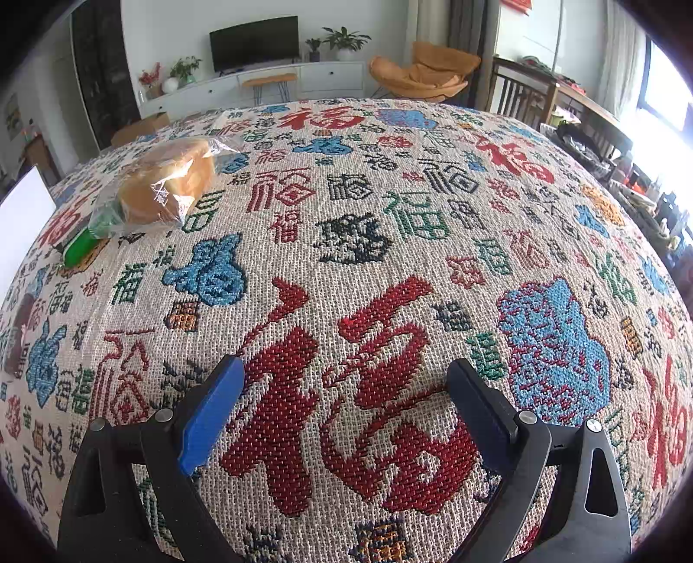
Q1. Say which is nearer to the lens: the spot at [170, 218] or the spot at [306, 367].
Options: the spot at [170, 218] | the spot at [306, 367]
A1. the spot at [306, 367]

Q2. Taking depth into account, what's the distance between the spot at [226, 103] and the spot at [306, 367]?
Options: 287.4 cm | 195.8 cm
A2. 287.4 cm

Q3. Which has more distance from the camera: the spot at [226, 103] or the spot at [233, 423]?
Options: the spot at [226, 103] | the spot at [233, 423]
A3. the spot at [226, 103]

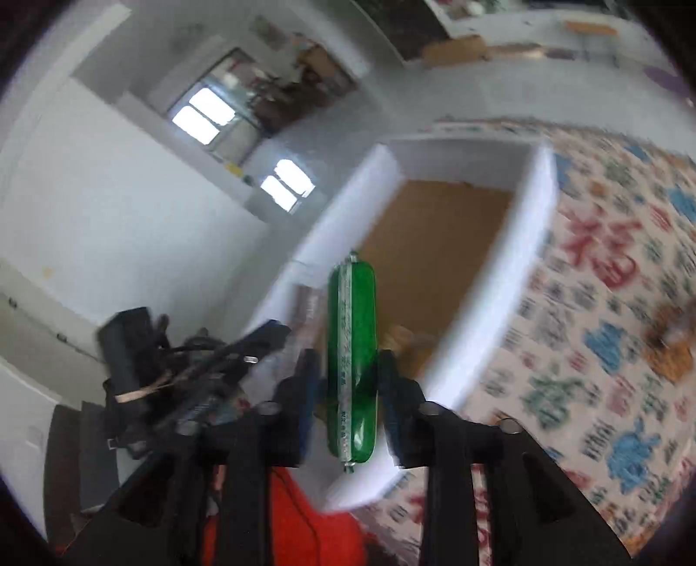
Q4. Say which is nearer to the lens: the spot at [359, 118] or the spot at [516, 159].
Options: the spot at [359, 118] | the spot at [516, 159]
A4. the spot at [516, 159]

Q5. Taking depth into account, what's the distance between the spot at [319, 100] and the spot at [162, 131]?
Options: 396.9 cm | 244.5 cm
A5. 244.5 cm

Q6. Which has more distance from the camera: the spot at [162, 131] or the spot at [513, 106]?
Options: the spot at [162, 131] | the spot at [513, 106]
A6. the spot at [162, 131]

